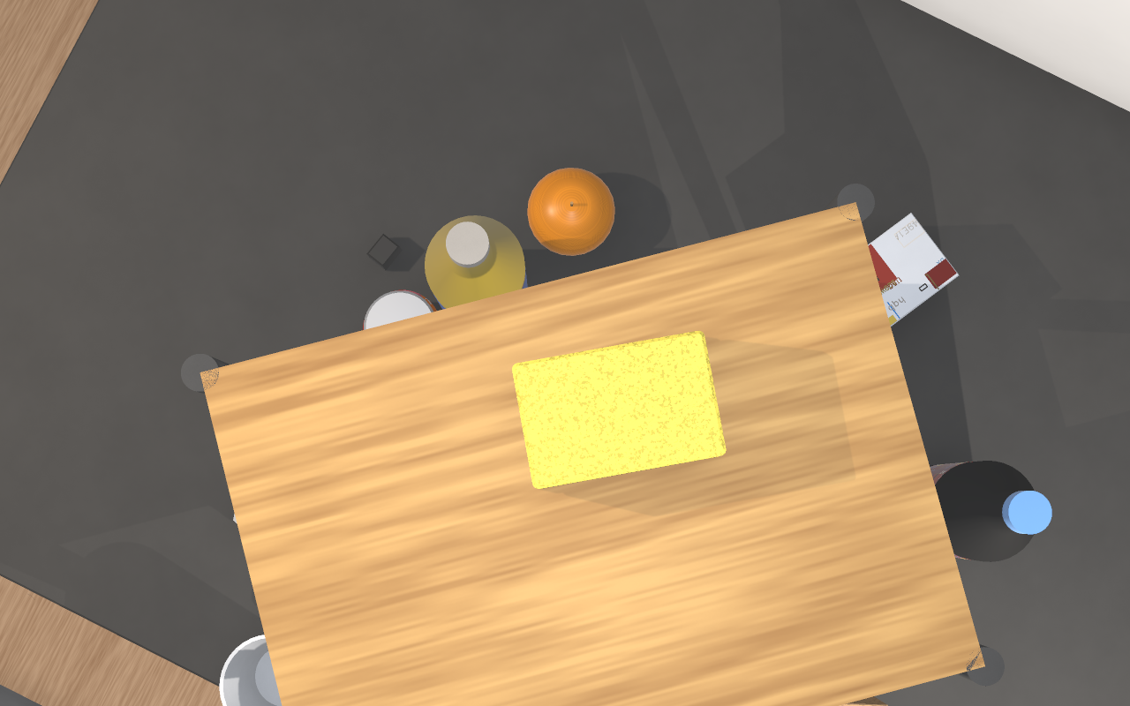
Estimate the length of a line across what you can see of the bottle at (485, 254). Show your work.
Actual span ≈ 7.3 cm
Endpoints: (425, 270), (520, 245)
Span in the image = √((520 - 425)² + (270 - 245)²) = 98 px
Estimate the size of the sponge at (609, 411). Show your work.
Actual span ≈ 10.6 cm
Endpoints: (523, 427), (714, 392)
Span in the image = √((714 - 523)² + (427 - 392)²) = 194 px
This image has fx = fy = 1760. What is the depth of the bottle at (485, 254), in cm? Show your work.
Distance from the camera = focal length × actual span / span in the image = 1760 × 7.3 / 98 = 131.1 cm
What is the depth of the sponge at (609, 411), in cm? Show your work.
Distance from the camera = focal length × actual span / span in the image = 1760 × 10.6 / 194 = 96.2 cm
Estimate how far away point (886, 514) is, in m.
0.99
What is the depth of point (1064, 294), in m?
1.52
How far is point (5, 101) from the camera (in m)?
2.27
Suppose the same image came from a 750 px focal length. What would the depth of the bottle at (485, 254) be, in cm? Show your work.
Distance from the camera = focal length × actual span / span in the image = 750 × 7.3 / 98 = 55.9 cm
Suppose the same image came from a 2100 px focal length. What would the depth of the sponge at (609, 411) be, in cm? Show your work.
Distance from the camera = focal length × actual span / span in the image = 2100 × 10.6 / 194 = 114.7 cm
